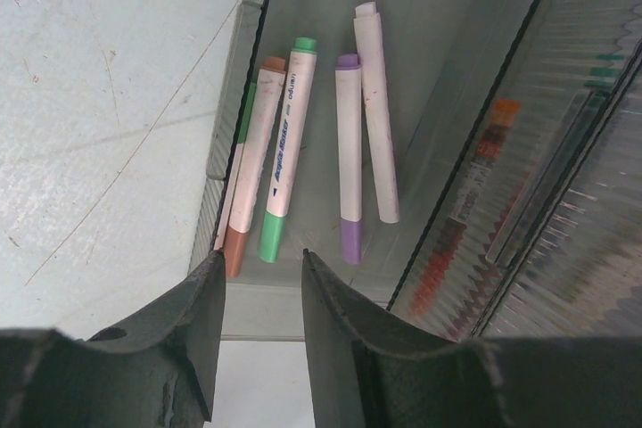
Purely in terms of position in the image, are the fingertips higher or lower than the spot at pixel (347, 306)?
Higher.

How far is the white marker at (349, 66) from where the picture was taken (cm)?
19.3 cm.

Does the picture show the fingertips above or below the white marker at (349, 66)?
Below.

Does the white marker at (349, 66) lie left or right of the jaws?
Right.

